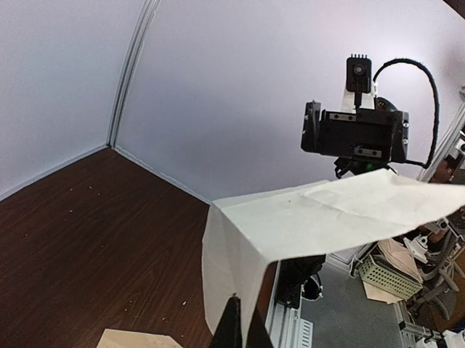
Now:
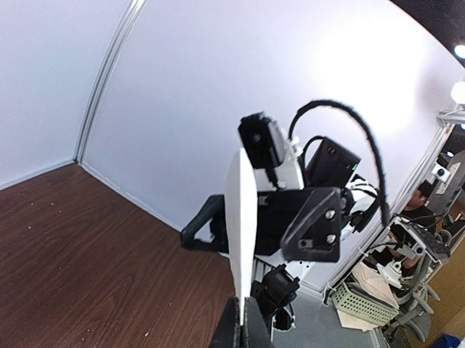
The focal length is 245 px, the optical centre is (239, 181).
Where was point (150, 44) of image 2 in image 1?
[174, 30]
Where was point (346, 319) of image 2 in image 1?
[371, 291]
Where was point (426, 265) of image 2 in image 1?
[452, 242]
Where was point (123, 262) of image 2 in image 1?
[161, 238]
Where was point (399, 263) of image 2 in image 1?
[425, 238]
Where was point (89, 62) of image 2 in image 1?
[115, 52]
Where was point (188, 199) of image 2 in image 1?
[220, 175]
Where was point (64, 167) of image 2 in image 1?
[98, 152]
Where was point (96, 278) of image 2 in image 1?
[136, 253]
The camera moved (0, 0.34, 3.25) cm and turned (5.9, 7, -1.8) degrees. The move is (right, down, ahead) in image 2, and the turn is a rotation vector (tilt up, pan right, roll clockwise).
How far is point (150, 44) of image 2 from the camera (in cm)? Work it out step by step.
In image 1: (174, 30)
Lens distortion: too large to triangulate
Depth ≈ 64.0 cm
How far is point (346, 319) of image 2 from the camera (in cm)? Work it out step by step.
In image 1: (371, 291)
Lens distortion: too large to triangulate
Depth ≈ 68.6 cm
